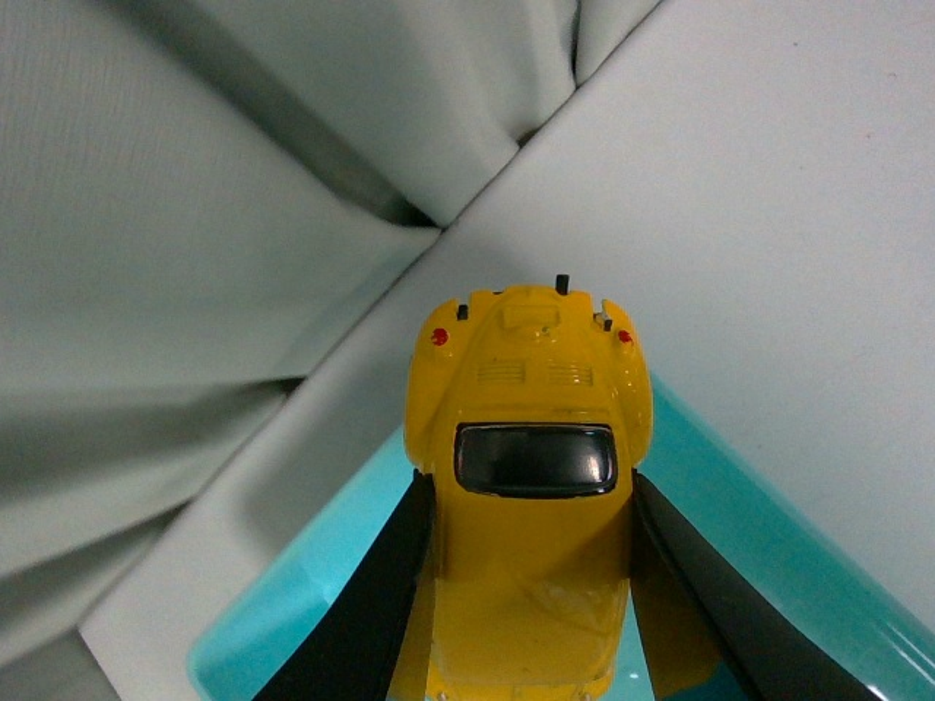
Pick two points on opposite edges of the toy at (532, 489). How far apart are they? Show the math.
Physical span ≈ 3.0 cm
Edges: (436, 489), (631, 489)
Span in the image = 631 − 436 = 195 px
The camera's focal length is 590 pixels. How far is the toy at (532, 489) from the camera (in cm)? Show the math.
Distance = focal length × physical span ÷ span in the image = 590 × 3.0 ÷ 195 = 9.1 cm
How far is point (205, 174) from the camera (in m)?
0.151
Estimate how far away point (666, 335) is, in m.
0.315
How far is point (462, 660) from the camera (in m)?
0.092
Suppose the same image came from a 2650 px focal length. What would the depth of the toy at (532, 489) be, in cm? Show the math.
Distance = focal length × physical span ÷ span in the image = 2650 × 3.0 ÷ 195 = 40.8 cm
